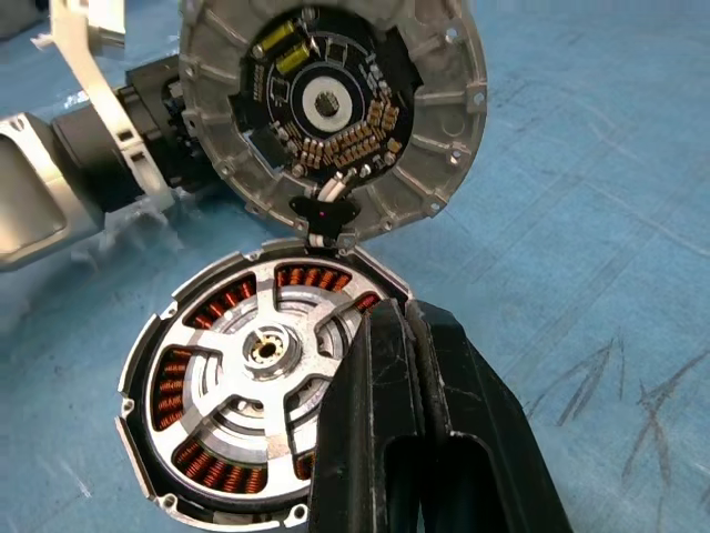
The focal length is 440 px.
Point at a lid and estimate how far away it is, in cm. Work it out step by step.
Pixel: (338, 117)
Opposite edges: (186, 123), (484, 123)
Span in pixels = 484 - 186 = 298 px
Actual span ≈ 8.9 cm
Depth = focal length · actual span / span in pixels = 440 · 8.9 / 298 = 13.1 cm
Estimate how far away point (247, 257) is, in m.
0.159
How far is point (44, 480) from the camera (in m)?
0.153
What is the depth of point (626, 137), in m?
0.209
